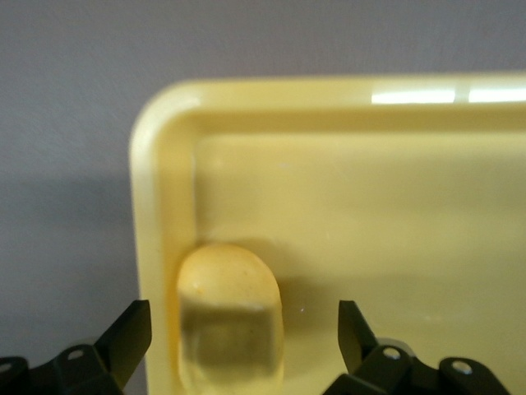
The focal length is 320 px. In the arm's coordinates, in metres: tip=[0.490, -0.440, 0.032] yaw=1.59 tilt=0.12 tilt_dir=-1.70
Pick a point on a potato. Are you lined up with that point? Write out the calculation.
Potato: at (230, 304)
Where the gripper would land: (246, 318)
Error right in the image ~ -0.008 m
Error up in the image ~ 0.007 m
Image right, in the arm's axes = (cos(yaw), sin(yaw)) = (cos(1.59), sin(1.59)) = (-0.019, 1.000)
Image up, in the arm's axes = (-sin(yaw), cos(yaw)) = (-1.000, -0.019)
Move = error right * image right + error up * image up = -0.008 * (-0.019, 1.000) + 0.007 * (-1.000, -0.019) = (-0.007, -0.008) m
New position = tip + move = (0.490, -0.440) + (-0.007, -0.008) = (0.483, -0.448) m
Distance to move = sqrt((-0.007)**2 + (-0.008)**2) = 0.011 m
Lined up (within 0.02 m)? 0.011 < 0.02, so yes
